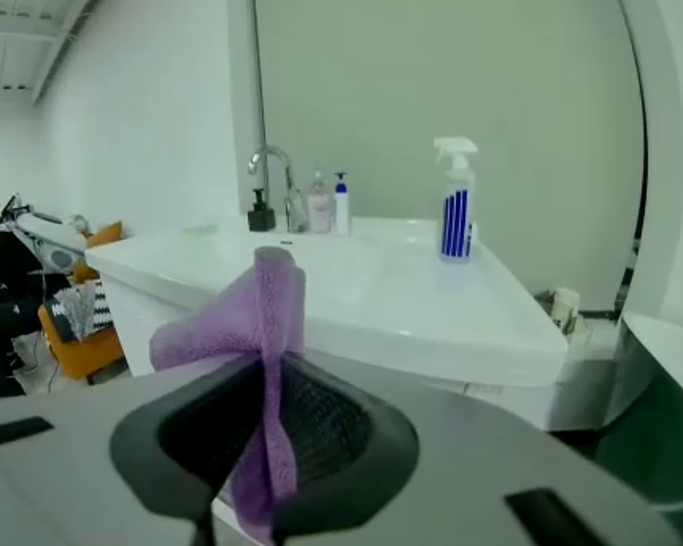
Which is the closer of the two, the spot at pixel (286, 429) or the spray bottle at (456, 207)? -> Looks like the spot at pixel (286, 429).
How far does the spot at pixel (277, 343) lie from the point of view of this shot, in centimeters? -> Looks like 10.7cm.
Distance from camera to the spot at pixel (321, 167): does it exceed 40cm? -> Yes.
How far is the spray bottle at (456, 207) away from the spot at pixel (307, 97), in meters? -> ~0.706m
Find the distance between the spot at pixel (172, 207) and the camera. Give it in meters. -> Depth: 0.930m.
